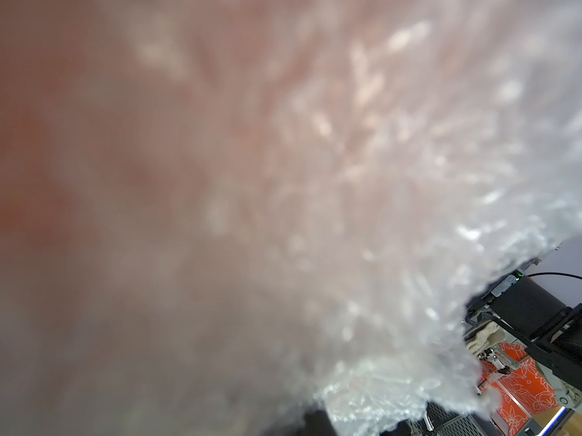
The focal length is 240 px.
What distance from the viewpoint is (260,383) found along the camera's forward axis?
0.216ft

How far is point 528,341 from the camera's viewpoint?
29.3 cm

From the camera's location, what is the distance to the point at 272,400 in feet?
0.219

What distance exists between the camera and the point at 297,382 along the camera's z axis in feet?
0.227

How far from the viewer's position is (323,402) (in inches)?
2.64

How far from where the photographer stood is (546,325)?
302mm

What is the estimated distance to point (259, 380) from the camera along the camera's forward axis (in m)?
0.066

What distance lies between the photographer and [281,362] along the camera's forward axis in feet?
0.224

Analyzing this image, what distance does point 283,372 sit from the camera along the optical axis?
6.9 centimetres
